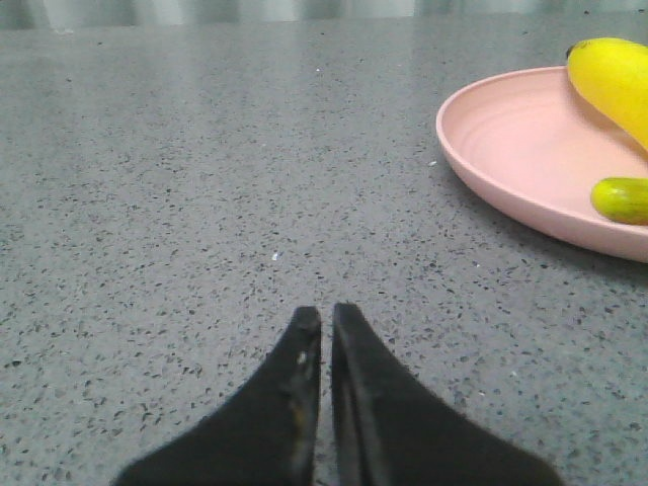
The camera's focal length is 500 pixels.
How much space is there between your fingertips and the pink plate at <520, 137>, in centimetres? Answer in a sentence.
Measured at the fingertips, my distance to the pink plate at <520, 137> is 23.3 cm.
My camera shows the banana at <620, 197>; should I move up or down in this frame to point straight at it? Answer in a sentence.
Seen from the hand camera, aiming at the banana at <620, 197> calls for a shift up.
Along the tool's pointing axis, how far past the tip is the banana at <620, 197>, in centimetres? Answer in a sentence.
The approach-axis offset between the TCP and the banana at <620, 197> is 8.8 cm.
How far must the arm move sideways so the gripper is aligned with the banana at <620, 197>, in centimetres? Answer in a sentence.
To be in line with the banana at <620, 197>, the fingertips should slide 11.7 cm right.
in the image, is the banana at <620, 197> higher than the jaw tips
Yes.
